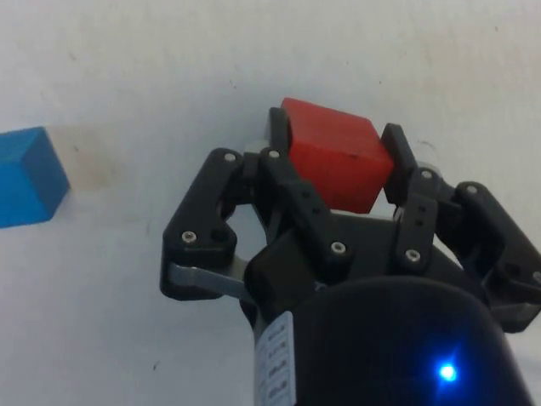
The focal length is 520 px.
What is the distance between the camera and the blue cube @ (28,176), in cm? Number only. 34.0
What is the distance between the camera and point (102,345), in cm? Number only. 50.0
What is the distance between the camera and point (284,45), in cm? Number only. 34.3
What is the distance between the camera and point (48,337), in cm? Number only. 49.2
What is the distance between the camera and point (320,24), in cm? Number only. 33.6
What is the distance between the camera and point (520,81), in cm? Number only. 36.1
